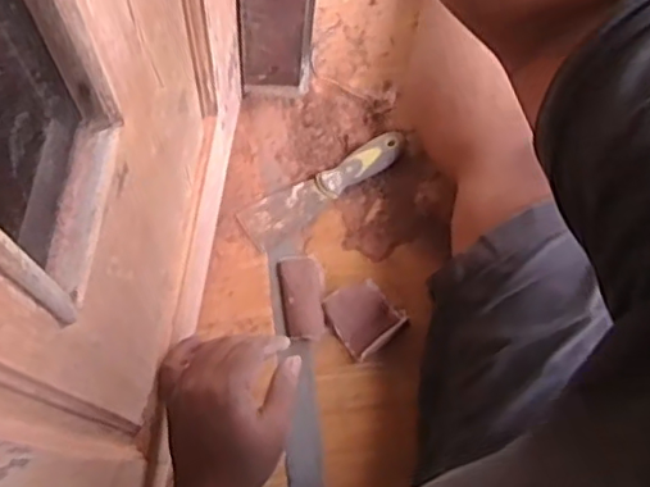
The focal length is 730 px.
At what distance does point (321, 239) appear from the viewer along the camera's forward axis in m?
0.744

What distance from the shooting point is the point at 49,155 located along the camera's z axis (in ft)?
1.038

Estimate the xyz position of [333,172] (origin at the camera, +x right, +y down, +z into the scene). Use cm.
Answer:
(0.9, -7.3, 75.6)

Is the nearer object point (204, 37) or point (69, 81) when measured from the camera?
point (69, 81)

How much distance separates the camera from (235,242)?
72.8 centimetres

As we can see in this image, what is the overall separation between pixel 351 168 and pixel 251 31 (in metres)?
0.173

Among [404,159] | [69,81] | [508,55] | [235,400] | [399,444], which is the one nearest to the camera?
[69,81]

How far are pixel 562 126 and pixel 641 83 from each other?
0.126 feet

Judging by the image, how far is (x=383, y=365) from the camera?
27.68 inches

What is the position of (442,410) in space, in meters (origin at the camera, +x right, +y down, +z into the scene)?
(0.102, 0.145, 0.640)

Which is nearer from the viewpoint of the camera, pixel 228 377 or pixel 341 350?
pixel 228 377

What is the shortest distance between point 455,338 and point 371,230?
0.512 ft

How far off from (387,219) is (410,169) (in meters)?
0.061

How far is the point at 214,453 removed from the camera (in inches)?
19.91

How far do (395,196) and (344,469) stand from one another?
279mm

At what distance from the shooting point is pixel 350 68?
83.0 centimetres

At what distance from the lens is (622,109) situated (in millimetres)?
271

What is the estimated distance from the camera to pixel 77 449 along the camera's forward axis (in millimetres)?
358

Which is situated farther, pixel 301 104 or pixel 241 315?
pixel 301 104

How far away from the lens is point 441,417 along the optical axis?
0.641 meters

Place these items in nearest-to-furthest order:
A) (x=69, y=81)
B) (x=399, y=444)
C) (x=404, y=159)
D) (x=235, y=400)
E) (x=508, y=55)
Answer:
1. (x=69, y=81)
2. (x=508, y=55)
3. (x=235, y=400)
4. (x=399, y=444)
5. (x=404, y=159)

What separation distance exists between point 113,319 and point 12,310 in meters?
0.144

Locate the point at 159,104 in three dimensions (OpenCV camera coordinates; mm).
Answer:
(-96, -81, 424)
